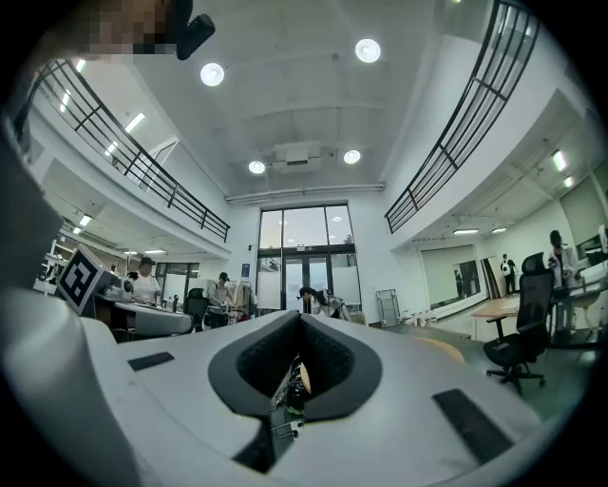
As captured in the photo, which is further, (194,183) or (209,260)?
(209,260)

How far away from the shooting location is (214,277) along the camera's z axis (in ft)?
14.763

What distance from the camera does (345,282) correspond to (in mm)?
4313

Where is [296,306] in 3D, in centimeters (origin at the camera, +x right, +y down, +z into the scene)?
(-11.0, 200.1, 420.6)

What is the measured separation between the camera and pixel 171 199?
8.413ft

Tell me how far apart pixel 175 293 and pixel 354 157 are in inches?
322.87

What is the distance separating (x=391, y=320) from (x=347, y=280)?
1783 millimetres

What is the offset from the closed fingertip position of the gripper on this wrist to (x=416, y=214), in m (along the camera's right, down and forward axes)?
(2.698, -0.689, 2.660)

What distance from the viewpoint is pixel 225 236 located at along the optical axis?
4874 millimetres

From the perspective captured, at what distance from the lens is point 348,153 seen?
11.689 ft

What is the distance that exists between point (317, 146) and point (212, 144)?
134.49 inches

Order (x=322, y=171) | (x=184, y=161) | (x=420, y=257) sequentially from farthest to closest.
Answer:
1. (x=322, y=171)
2. (x=420, y=257)
3. (x=184, y=161)

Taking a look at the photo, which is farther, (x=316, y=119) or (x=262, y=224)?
(x=262, y=224)

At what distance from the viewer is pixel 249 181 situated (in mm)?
5463

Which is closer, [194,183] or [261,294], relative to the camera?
[194,183]

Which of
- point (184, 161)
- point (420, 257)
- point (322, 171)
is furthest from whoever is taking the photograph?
point (322, 171)

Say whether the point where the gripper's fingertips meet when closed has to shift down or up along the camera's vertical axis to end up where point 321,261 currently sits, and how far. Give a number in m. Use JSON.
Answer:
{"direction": "down", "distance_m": 0.571}

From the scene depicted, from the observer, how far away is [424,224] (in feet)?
8.314

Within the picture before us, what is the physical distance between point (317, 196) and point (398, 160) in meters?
2.859

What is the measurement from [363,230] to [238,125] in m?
5.108

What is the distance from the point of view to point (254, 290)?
4.310 meters

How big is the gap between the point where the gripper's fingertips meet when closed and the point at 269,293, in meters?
4.740

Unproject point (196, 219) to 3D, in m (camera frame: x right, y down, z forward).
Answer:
(-2.949, -0.642, 3.522)

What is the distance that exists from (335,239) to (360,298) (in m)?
2.061

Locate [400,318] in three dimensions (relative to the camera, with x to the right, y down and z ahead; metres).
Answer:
(2.854, 2.177, 3.328)

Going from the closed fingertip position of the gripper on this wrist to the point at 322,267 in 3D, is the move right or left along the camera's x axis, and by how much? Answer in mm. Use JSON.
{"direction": "right", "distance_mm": 716}

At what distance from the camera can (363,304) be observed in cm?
382.2
